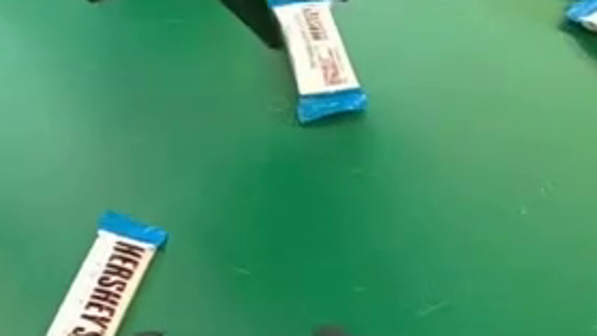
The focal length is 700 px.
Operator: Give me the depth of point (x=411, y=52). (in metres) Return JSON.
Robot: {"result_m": 0.382}
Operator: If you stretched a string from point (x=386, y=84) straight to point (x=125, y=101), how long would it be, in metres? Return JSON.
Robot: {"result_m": 0.139}
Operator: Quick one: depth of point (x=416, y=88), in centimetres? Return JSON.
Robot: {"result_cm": 36.5}
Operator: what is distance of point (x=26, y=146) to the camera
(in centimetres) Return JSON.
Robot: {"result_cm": 36.5}
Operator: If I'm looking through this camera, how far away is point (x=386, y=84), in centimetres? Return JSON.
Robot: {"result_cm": 37.0}
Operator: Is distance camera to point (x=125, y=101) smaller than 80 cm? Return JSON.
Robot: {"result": true}
